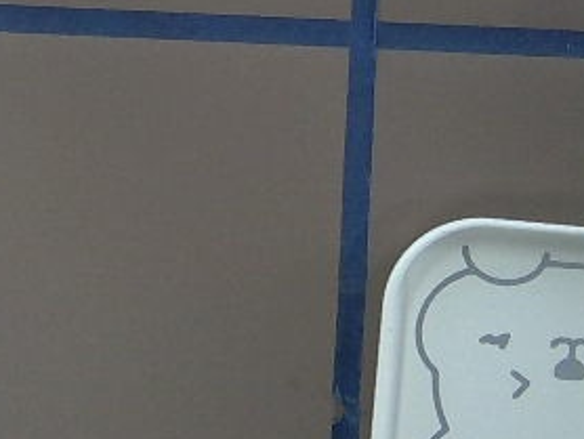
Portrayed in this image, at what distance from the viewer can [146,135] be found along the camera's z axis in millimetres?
348

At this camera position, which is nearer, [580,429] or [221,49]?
[221,49]

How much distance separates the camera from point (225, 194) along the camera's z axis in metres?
0.354

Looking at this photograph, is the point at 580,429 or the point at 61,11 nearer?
the point at 61,11

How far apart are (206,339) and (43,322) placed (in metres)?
0.060

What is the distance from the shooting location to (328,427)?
0.367 metres

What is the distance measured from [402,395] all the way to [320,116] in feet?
0.344

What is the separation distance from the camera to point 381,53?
35.3 centimetres

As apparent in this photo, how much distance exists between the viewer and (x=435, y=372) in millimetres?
366

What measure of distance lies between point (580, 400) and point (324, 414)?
93mm

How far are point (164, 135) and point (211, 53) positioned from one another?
34 millimetres

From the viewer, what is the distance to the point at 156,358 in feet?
1.176

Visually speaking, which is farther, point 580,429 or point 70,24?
point 580,429

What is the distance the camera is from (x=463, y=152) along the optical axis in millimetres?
359

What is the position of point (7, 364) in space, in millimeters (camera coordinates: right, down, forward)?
(-103, 52, 354)

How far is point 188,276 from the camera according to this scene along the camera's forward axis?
356mm

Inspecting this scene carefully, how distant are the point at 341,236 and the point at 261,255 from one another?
30 millimetres

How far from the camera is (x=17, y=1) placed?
1.111 ft

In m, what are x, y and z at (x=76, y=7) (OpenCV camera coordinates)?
(-0.077, -0.076, 0.341)

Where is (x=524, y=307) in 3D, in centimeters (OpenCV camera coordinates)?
(8.3, 3.1, 36.6)
